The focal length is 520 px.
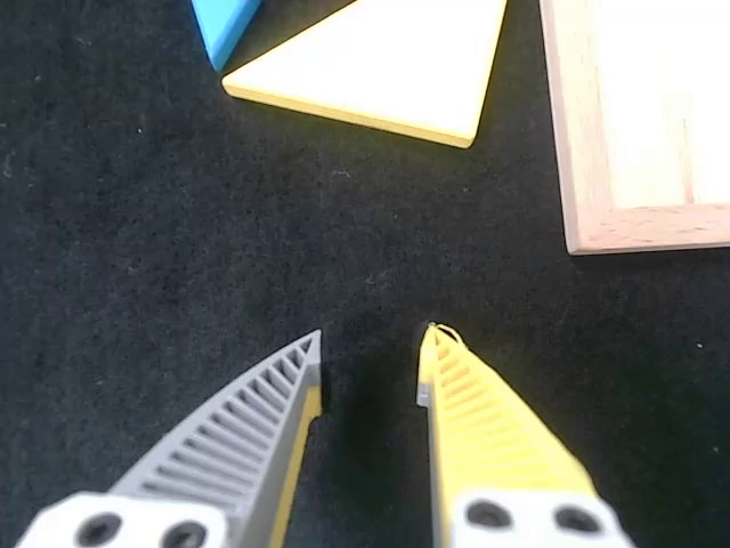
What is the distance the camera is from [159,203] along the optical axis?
0.460 feet

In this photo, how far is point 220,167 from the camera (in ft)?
0.464

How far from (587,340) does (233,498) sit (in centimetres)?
9.8

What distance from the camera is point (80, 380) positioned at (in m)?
0.134

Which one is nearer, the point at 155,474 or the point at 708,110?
the point at 155,474

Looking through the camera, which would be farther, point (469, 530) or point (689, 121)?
point (689, 121)

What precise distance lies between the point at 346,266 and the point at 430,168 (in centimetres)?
3.5

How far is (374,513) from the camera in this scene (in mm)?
130

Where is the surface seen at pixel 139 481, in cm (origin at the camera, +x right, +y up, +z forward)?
(-3.3, -3.3, 8.0)

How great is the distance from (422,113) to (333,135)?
0.081 feet

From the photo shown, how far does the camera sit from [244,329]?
0.445 ft

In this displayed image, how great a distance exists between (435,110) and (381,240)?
0.122 feet

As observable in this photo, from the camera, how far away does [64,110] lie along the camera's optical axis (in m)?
0.144

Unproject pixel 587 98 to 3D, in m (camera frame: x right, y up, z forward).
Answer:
(0.063, 0.045, 0.139)

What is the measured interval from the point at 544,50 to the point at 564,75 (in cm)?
1.1

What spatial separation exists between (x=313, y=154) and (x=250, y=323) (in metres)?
0.048

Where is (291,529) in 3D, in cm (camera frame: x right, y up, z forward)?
(-1.5, -6.5, 12.9)

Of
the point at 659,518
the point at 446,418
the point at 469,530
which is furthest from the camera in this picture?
the point at 659,518

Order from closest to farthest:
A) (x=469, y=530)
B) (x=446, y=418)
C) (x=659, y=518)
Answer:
1. (x=469, y=530)
2. (x=446, y=418)
3. (x=659, y=518)

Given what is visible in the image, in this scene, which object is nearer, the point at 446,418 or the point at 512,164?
the point at 446,418

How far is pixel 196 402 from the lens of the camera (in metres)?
0.133

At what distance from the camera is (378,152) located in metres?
0.141

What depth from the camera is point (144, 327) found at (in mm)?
136
